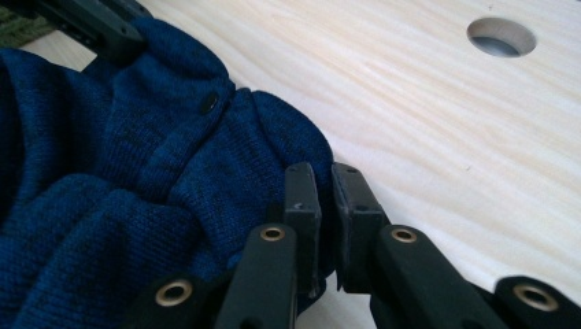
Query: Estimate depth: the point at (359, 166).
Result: 0.182 m
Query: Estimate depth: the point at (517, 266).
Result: 0.148 m
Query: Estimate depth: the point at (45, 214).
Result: 0.096 m
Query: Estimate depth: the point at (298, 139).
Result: 0.124 m
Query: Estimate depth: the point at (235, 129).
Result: 0.147 m
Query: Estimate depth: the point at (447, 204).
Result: 0.166 m
